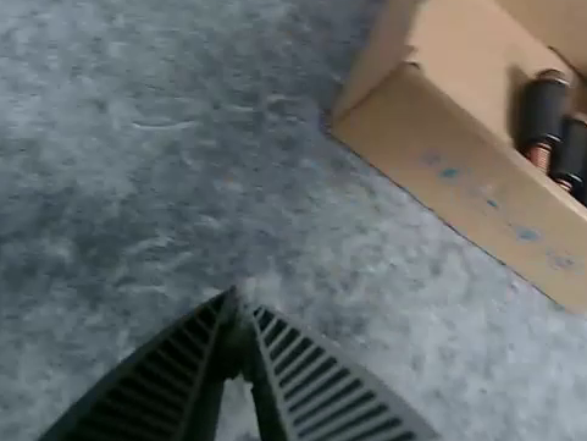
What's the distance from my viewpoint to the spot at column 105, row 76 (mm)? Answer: 183
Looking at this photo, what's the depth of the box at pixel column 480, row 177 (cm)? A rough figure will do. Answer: 21
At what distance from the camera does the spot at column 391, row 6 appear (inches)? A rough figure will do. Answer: 10
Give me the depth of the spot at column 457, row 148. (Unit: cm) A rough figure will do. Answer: 21
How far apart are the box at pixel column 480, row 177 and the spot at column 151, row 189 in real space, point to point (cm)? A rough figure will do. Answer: 12
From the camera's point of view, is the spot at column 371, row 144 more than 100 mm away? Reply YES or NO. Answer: YES.
